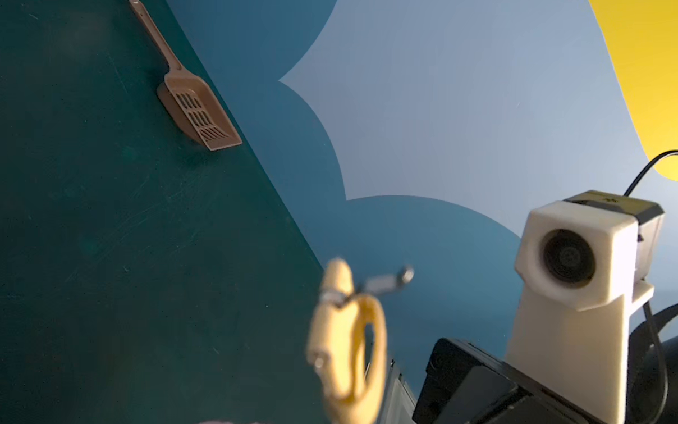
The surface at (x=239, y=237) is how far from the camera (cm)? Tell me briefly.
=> In camera coordinates, the surface at (x=239, y=237) has a depth of 47.8 centimetres.
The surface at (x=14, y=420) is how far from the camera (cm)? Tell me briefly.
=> In camera coordinates, the surface at (x=14, y=420) has a depth of 22.5 centimetres.
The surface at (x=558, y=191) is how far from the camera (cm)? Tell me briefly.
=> In camera coordinates, the surface at (x=558, y=191) has a depth of 55.0 centimetres.
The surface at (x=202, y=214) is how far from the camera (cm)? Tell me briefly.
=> In camera coordinates, the surface at (x=202, y=214) has a depth of 44.1 centimetres.
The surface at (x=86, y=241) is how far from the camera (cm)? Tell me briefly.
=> In camera coordinates, the surface at (x=86, y=241) has a depth of 31.2 centimetres.
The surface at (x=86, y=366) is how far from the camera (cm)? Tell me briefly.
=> In camera coordinates, the surface at (x=86, y=366) has a depth of 27.1 centimetres.
